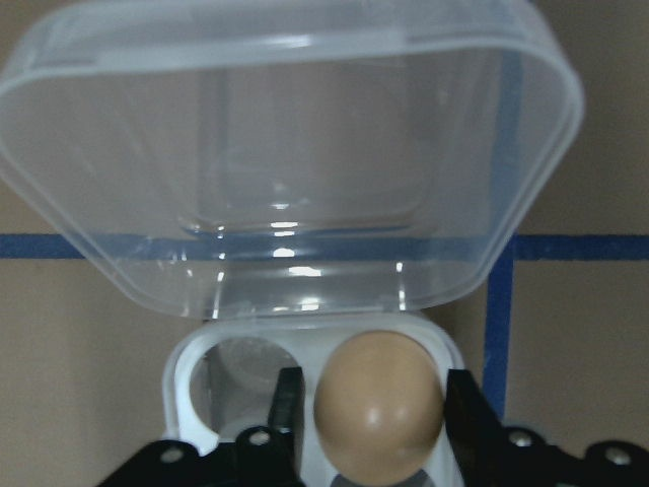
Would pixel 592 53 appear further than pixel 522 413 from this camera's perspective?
No

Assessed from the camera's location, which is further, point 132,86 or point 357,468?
point 132,86

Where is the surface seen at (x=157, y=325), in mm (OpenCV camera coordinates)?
(-69, 33, 190)

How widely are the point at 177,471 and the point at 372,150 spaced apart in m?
0.124

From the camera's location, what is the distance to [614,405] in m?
0.192

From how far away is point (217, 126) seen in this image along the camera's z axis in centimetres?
17.6

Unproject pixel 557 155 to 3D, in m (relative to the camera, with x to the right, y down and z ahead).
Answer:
(0.086, -0.033, 0.177)

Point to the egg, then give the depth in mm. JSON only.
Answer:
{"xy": [378, 405], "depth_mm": 135}

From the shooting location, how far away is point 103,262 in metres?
0.187

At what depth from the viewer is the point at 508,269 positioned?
0.605 ft

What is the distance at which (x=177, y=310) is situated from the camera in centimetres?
18.9

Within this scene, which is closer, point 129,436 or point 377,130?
point 377,130

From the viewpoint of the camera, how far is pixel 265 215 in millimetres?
181

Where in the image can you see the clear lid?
(290, 151)

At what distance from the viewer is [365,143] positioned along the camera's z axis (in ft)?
0.579

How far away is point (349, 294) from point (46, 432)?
144mm

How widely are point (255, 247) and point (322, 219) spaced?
2.9cm

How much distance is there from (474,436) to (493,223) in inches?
3.56

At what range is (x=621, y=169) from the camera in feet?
0.584
